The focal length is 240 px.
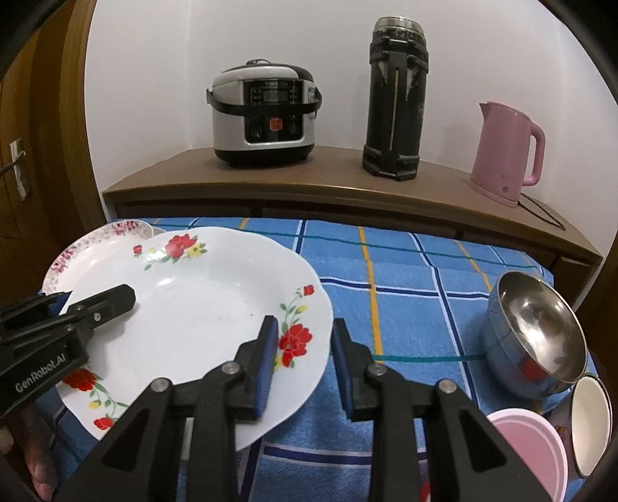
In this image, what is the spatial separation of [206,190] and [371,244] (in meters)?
0.267

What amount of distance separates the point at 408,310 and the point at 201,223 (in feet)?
0.941

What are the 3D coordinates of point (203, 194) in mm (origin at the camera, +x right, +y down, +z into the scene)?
(-160, -115, 352)

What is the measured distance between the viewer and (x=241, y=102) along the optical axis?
12.43 inches

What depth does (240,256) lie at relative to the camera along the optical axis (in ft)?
0.571

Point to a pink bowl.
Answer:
(529, 452)

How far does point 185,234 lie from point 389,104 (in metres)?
0.353

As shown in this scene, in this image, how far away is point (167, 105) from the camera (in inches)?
19.42

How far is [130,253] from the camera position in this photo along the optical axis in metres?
0.155

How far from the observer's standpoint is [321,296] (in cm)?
13.4

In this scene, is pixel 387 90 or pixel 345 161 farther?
pixel 345 161

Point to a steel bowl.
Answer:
(537, 332)

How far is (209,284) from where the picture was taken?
17.0 cm

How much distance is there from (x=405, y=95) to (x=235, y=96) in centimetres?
28.1

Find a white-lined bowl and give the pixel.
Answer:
[591,421]

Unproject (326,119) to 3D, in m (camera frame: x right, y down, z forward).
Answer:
(0.074, -0.427, 0.598)

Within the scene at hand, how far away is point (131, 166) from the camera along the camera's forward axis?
17.28 inches

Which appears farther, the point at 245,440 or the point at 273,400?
the point at 273,400

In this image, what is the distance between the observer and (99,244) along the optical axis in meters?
0.243

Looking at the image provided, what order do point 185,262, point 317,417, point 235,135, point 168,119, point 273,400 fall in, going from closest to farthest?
point 273,400
point 317,417
point 185,262
point 235,135
point 168,119
